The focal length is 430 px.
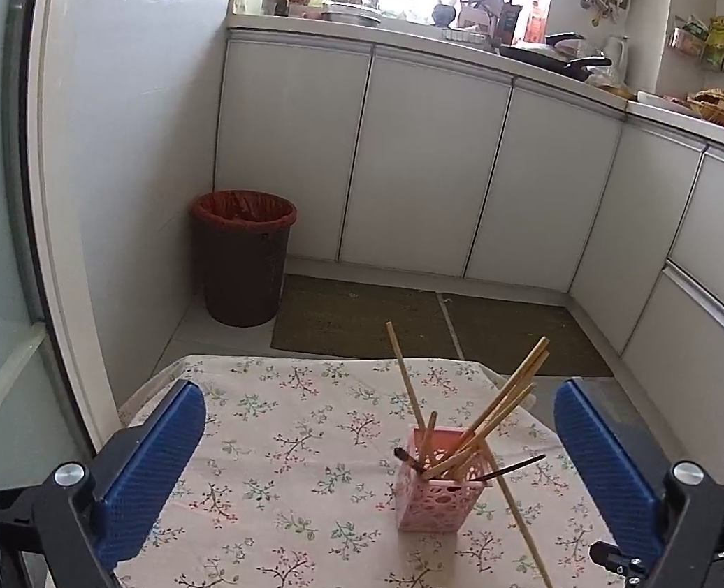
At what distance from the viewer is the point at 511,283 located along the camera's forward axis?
139.5 centimetres

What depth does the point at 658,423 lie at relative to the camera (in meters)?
0.890

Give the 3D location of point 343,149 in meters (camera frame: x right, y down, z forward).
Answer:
(-0.054, -0.400, 1.154)

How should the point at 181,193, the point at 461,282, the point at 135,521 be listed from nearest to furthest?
the point at 135,521
the point at 181,193
the point at 461,282

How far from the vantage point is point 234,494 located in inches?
16.63

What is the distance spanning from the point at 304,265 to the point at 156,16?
34.85 inches

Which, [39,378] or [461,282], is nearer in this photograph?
[39,378]

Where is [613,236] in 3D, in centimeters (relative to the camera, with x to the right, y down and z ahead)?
(77.4, -16.9, 116.1)

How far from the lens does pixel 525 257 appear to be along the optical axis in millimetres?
1342

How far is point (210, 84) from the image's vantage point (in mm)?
961

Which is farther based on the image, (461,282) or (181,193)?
(461,282)

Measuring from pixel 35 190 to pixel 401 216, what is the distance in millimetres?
1077

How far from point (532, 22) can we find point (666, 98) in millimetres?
650

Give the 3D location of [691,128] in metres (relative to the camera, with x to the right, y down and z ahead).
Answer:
(0.821, -0.402, 0.782)

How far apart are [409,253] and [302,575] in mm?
1078

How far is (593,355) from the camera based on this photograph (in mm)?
1227

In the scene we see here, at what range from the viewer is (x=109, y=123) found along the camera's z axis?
0.545 m

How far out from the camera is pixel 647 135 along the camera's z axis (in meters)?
0.987

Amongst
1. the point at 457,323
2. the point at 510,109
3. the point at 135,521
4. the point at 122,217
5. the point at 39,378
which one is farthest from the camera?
the point at 457,323

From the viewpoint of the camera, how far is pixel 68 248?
33.8 cm

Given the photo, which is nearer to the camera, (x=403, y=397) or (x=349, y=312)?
(x=403, y=397)

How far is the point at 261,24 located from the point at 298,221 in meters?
0.584

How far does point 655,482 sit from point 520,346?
1.251 metres
